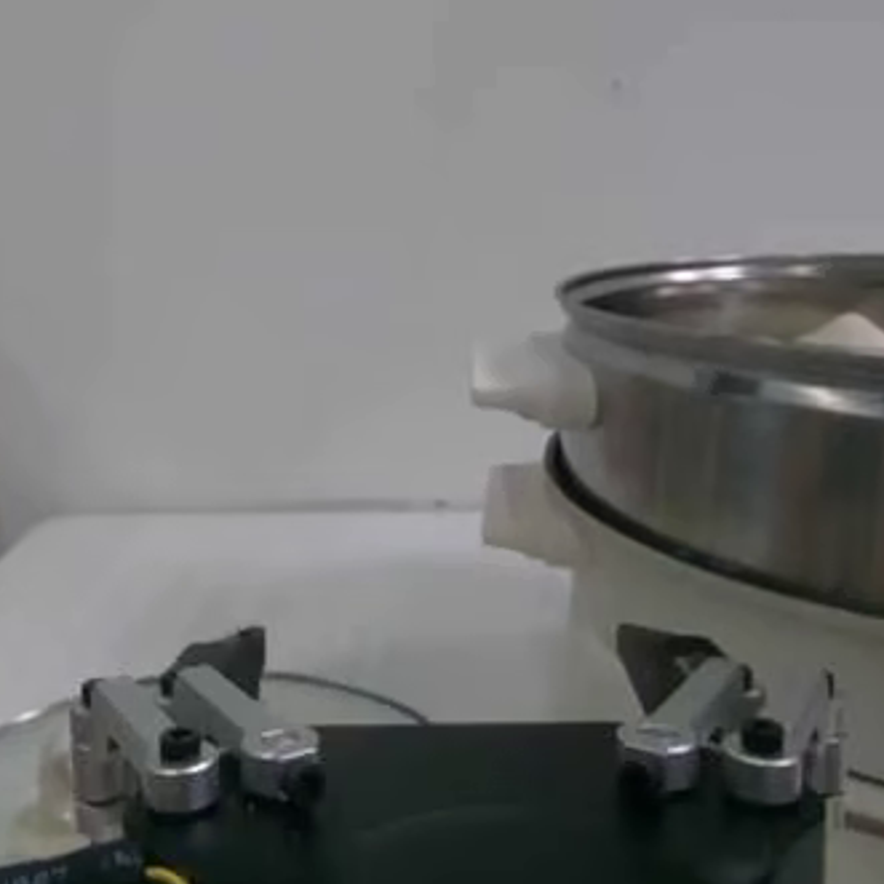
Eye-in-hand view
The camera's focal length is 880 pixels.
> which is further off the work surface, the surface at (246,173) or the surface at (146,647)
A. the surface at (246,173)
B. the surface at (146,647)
A
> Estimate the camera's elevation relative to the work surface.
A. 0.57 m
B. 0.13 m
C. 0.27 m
C
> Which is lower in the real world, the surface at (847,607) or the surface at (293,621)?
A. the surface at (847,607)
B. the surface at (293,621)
B
